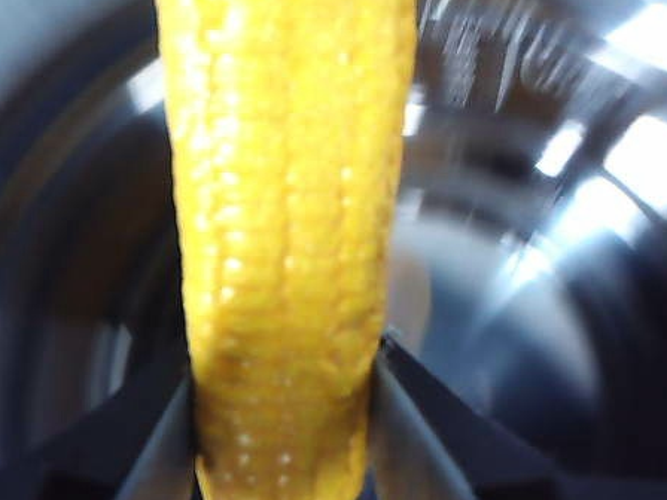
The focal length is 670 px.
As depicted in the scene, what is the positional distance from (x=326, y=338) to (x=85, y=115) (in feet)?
0.382

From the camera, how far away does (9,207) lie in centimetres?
17.4

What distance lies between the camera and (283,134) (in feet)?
0.289

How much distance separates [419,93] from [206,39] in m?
0.132

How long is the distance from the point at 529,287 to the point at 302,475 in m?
0.141

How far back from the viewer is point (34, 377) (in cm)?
17.7

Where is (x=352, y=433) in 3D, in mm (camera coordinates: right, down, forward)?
(2, 25, 92)

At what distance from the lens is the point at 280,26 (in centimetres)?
8.4

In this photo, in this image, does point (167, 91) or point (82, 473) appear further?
point (167, 91)

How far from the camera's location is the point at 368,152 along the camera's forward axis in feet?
0.303

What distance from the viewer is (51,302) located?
184mm

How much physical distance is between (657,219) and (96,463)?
17.6 cm

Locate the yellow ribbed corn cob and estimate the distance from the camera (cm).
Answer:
(282, 162), 8.9 cm

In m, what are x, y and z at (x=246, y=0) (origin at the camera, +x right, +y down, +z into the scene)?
(-0.011, -0.031, 0.082)

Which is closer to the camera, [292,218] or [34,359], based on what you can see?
[292,218]

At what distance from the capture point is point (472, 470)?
7.6 cm

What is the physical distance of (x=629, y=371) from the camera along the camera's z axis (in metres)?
0.214
